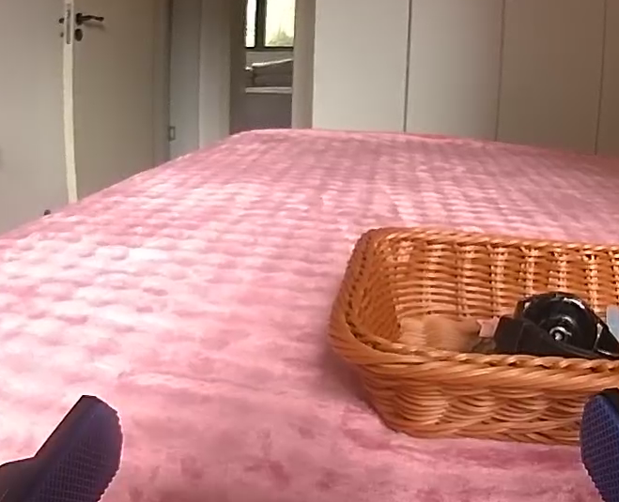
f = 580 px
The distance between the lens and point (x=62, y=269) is 47.8 cm.
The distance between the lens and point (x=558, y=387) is 22.2 cm.
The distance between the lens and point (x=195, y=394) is 30.4 cm.
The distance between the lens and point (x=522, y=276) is 39.1 cm.
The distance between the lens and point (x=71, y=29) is 206.6 cm.
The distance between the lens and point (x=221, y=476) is 24.0 cm.
